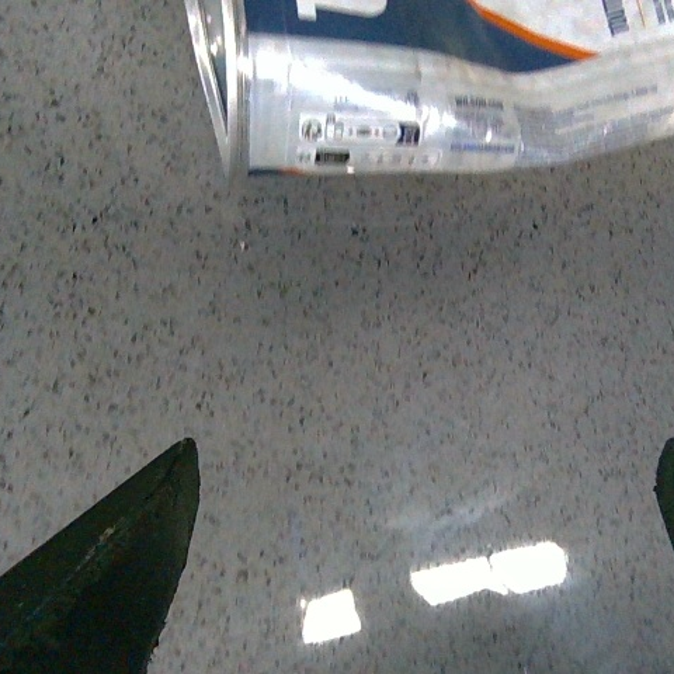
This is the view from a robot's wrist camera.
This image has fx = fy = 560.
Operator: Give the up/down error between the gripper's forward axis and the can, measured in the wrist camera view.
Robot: Move 2.1 inches up.
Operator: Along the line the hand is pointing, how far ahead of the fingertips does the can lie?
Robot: Approximately 3.5 inches.
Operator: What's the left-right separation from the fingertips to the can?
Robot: About 0.9 inches to the left.
